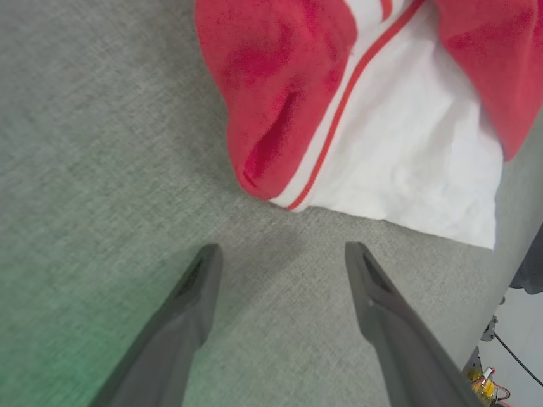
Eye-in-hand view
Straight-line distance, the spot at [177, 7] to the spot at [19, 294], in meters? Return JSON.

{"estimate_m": 0.09}

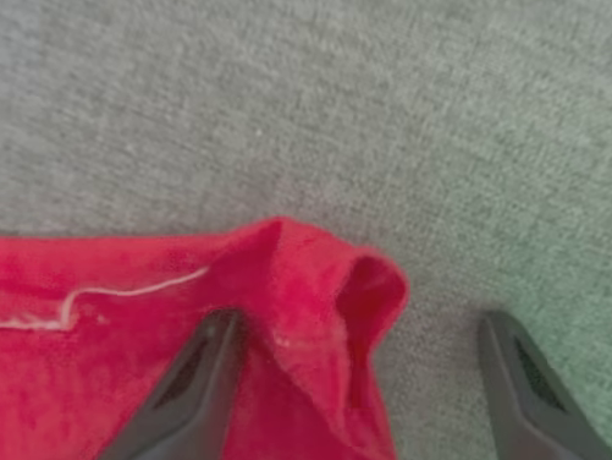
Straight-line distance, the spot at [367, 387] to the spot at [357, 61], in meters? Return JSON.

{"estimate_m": 0.05}

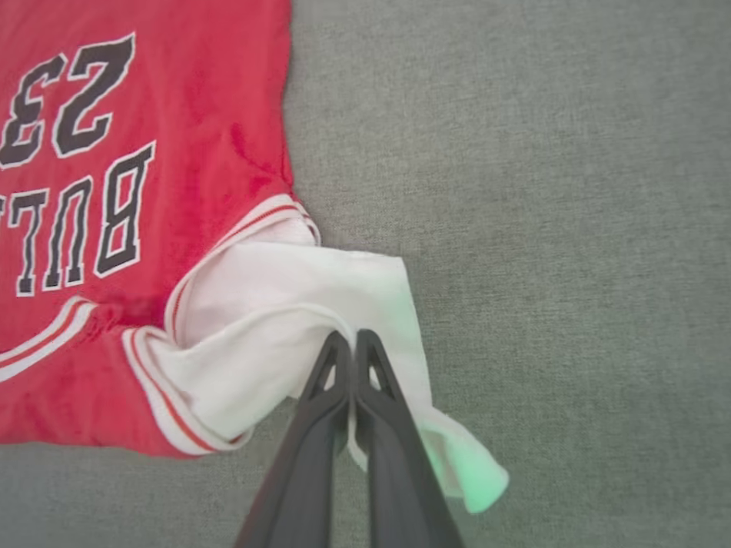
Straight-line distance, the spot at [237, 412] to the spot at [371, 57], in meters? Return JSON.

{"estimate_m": 0.17}

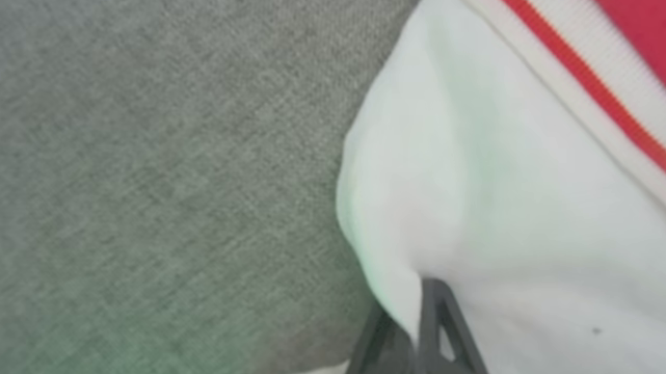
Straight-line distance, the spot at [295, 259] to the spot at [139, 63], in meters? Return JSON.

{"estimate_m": 0.06}

